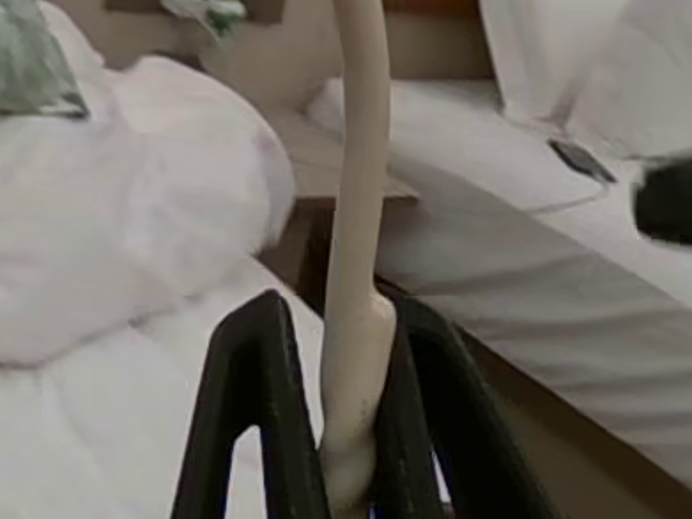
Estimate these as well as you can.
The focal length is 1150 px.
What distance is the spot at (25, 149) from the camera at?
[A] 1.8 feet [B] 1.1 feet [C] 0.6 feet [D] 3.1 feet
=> [D]
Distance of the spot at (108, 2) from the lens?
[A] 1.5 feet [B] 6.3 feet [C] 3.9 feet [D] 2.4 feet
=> [B]
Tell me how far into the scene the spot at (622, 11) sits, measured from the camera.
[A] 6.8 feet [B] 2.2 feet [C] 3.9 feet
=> [A]
